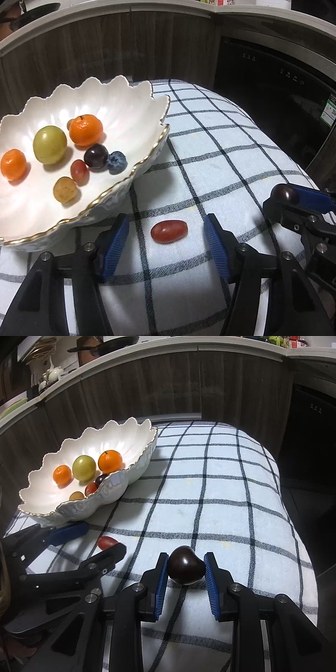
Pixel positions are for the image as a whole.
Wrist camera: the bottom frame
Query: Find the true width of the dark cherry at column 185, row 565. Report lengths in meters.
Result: roughly 0.027 meters
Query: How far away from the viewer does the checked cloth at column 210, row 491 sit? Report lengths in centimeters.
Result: Its depth is about 21.0 centimeters.
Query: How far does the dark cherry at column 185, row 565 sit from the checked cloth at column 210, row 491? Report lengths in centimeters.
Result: About 12.9 centimeters.
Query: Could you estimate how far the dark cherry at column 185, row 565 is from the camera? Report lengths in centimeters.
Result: About 10.3 centimeters from the camera.
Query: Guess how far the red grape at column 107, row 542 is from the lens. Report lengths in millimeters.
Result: It's about 158 millimeters away.
